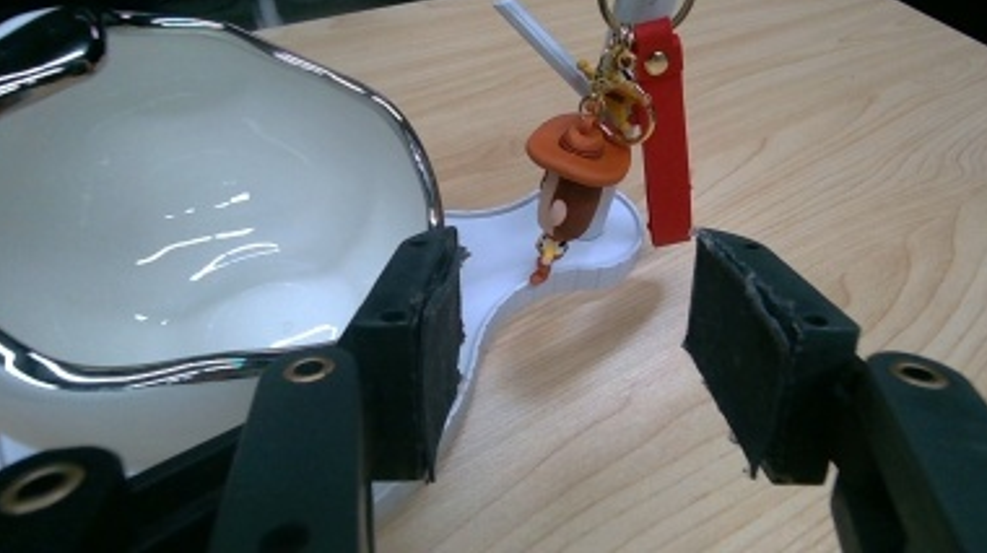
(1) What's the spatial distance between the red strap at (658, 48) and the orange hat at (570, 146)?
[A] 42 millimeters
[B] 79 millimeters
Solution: [A] 42 millimeters
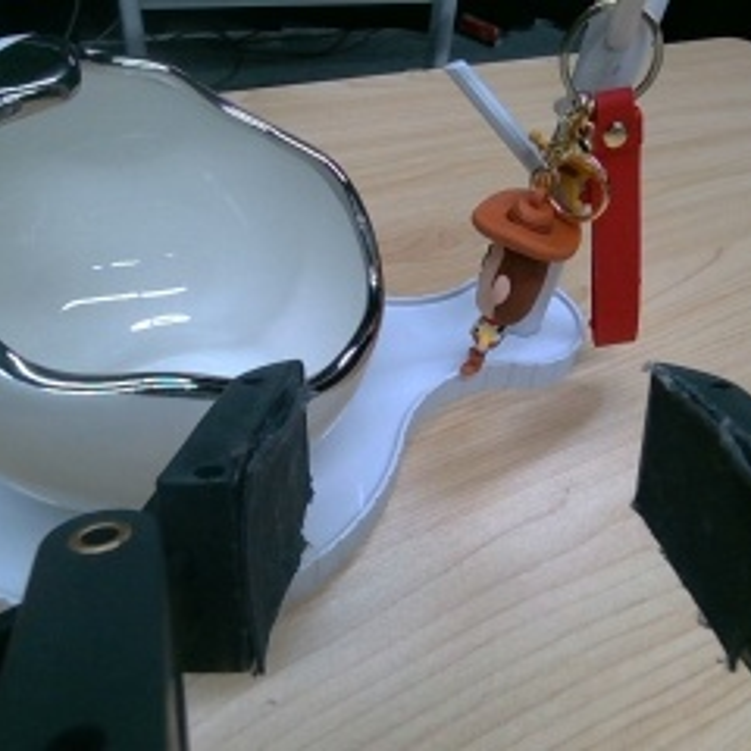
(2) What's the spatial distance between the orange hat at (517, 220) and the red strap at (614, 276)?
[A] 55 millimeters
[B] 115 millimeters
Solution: [A] 55 millimeters
